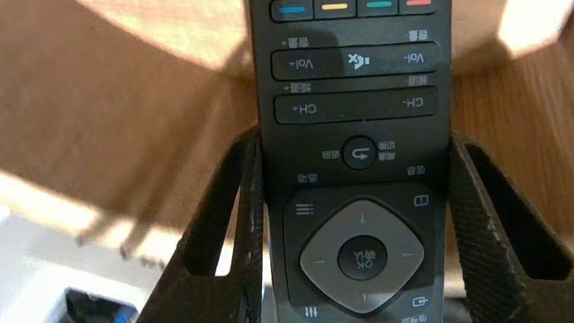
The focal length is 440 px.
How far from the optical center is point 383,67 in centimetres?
10.0

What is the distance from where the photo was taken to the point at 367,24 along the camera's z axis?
0.098m

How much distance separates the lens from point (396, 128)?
0.103m

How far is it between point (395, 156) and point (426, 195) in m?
0.013

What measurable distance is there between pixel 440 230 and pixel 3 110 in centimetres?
17.2

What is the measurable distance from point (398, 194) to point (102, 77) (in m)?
0.160

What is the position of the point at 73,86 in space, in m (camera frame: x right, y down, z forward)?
(-0.096, -0.034, 0.198)

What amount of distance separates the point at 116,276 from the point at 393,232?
0.230 m

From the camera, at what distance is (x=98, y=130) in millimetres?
191

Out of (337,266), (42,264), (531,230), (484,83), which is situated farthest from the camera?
(42,264)

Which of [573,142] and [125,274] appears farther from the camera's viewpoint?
[125,274]

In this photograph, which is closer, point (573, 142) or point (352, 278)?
point (352, 278)

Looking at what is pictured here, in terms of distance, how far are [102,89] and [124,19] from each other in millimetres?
44

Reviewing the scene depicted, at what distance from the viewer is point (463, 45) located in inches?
7.59

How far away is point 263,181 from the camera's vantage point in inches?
4.05

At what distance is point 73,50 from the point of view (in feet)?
0.677

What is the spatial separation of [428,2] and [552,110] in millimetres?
96

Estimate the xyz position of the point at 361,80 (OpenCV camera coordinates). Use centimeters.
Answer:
(1.7, -1.9, 10.0)

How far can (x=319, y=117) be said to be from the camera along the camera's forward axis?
102 mm

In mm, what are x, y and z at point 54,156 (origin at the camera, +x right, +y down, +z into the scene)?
(-94, -2, 178)

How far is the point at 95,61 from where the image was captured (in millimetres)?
210

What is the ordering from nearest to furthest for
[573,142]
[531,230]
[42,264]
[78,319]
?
[531,230], [573,142], [42,264], [78,319]

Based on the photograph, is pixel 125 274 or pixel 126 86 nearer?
pixel 126 86
